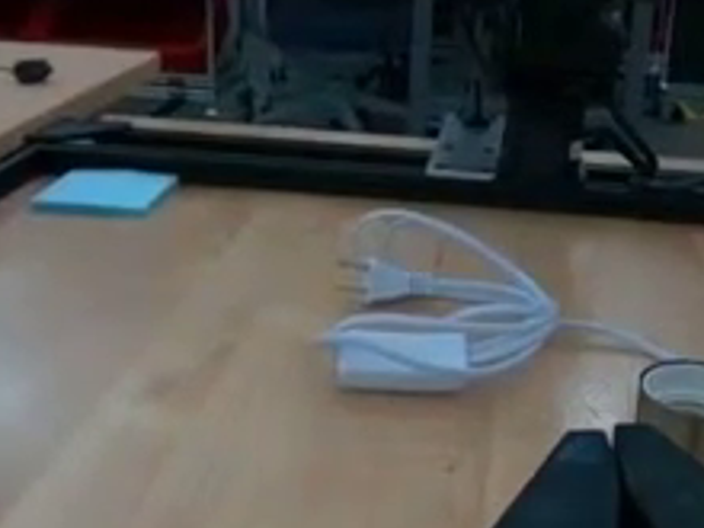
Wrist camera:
Point (219, 75) has a depth from the camera of 3516 mm.
Seen from the camera, point (1, 347) lies at a depth of 518 mm.
Between point (612, 254) and point (168, 142), the one closer to the camera is point (612, 254).
Looking through the camera, point (449, 507) is about 393 mm away.
